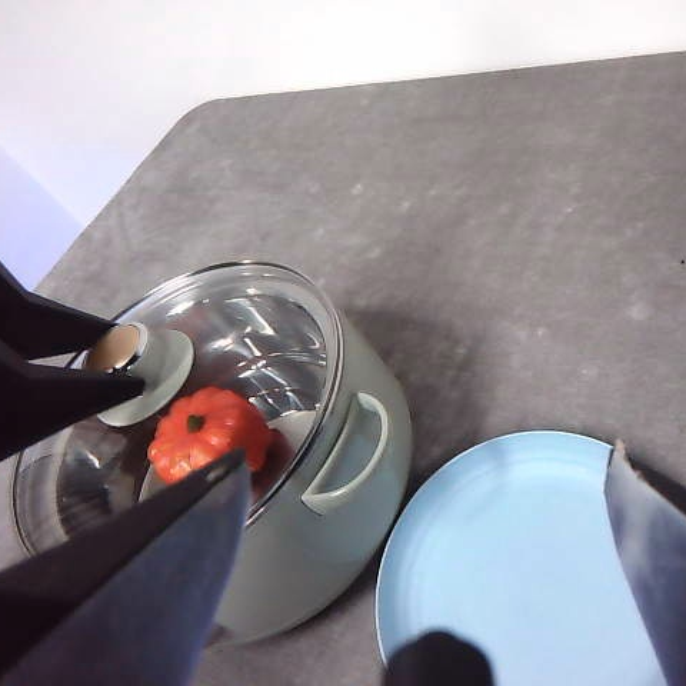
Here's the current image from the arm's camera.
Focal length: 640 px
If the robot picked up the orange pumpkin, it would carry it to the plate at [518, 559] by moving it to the right in the frame.
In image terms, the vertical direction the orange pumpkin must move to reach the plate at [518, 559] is down.
